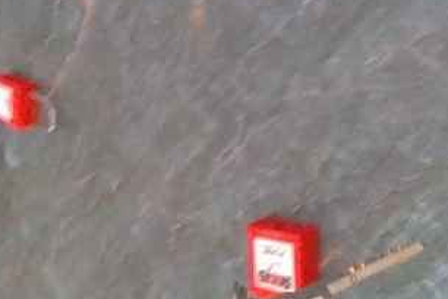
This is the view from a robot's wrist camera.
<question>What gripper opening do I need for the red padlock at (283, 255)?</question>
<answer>4 centimetres</answer>
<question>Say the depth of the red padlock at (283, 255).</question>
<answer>32 centimetres</answer>
